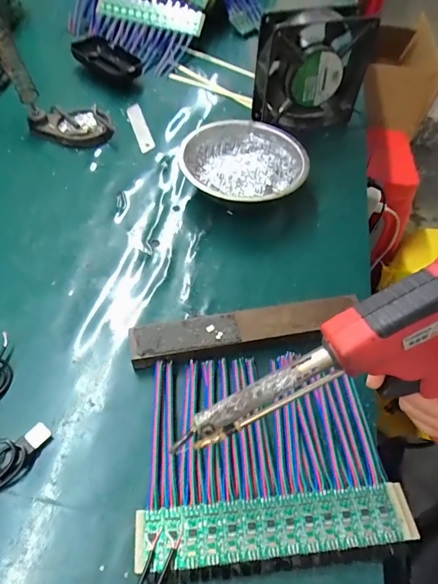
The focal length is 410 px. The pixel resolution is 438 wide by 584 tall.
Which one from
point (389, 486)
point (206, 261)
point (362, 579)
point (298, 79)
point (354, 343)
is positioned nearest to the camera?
point (354, 343)

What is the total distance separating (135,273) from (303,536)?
240mm

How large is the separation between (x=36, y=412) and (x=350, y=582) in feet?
0.756

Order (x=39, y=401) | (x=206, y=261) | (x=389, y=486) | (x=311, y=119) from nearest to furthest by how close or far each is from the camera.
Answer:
(x=389, y=486)
(x=39, y=401)
(x=206, y=261)
(x=311, y=119)

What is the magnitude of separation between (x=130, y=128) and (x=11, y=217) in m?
0.192

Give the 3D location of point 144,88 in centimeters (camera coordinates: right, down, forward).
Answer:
(-10.6, -28.8, 58.1)

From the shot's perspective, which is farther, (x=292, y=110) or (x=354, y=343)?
(x=292, y=110)

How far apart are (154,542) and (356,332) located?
6.75 inches

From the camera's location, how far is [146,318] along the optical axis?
0.338 metres

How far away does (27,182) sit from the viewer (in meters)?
0.438

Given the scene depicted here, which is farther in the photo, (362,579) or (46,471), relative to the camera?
(46,471)

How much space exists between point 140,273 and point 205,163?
15.6 cm

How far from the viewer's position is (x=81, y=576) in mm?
237

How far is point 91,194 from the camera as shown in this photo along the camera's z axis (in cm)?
43.5

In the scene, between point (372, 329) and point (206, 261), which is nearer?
point (372, 329)

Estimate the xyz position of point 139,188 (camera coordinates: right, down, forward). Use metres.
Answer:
(-0.084, -0.110, 0.439)

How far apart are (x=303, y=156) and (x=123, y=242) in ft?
0.674

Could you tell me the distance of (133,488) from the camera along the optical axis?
10.43 inches

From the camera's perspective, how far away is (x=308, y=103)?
501mm

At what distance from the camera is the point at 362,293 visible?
0.719 metres

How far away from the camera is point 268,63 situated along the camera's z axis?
46.0 cm

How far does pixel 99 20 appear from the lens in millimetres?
670

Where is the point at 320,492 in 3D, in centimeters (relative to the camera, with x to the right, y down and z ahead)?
(6.6, 13.0, 26.6)
